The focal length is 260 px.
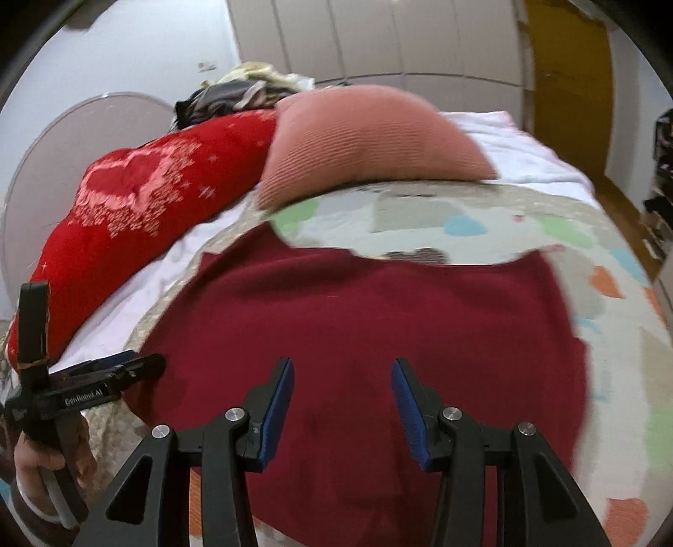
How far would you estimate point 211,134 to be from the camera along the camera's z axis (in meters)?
0.452

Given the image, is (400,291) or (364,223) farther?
(364,223)

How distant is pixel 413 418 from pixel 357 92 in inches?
20.58

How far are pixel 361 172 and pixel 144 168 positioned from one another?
448mm

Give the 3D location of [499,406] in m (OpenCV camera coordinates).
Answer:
(0.109, 0.073, 0.139)

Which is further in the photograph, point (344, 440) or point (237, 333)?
point (237, 333)

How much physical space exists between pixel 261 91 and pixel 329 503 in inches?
38.87

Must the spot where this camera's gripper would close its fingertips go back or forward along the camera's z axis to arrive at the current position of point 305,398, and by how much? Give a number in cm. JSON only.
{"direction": "forward", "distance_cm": 4.0}

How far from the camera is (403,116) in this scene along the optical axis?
33.4 cm

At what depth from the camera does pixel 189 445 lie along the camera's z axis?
6.3cm

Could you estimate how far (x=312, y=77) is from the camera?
56.03 inches

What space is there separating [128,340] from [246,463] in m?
0.324

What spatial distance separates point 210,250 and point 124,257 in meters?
0.175

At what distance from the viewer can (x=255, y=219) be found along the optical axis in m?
0.409

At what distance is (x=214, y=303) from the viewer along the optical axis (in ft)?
0.776

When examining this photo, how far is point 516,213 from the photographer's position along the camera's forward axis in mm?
310

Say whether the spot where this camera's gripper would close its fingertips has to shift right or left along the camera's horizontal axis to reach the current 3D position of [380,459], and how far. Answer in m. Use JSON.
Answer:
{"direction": "right", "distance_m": 0.026}

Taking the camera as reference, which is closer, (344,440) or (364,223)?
(344,440)

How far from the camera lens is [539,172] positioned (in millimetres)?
410

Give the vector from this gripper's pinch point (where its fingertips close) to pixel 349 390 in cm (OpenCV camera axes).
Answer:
(0.7, 2.6, 4.0)

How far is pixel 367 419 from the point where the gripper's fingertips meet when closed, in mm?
53

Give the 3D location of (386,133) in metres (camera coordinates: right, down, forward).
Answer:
(0.076, -0.255, 0.337)

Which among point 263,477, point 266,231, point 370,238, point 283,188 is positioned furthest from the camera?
point 283,188

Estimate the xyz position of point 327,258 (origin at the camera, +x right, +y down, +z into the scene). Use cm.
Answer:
(-1.0, -3.8, 25.2)

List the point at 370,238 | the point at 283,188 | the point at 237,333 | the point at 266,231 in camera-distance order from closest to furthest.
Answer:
1. the point at 237,333
2. the point at 266,231
3. the point at 370,238
4. the point at 283,188

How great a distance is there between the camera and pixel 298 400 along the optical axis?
169mm
